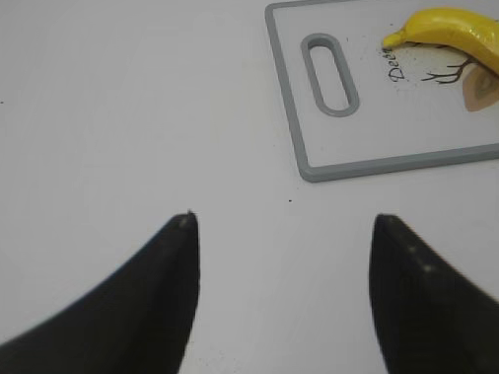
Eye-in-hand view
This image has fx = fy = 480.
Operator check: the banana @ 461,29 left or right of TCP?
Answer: right
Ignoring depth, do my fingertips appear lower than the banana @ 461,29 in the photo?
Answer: yes
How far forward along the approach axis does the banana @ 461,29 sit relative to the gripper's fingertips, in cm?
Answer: 36.0 cm
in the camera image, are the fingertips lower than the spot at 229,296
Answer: no
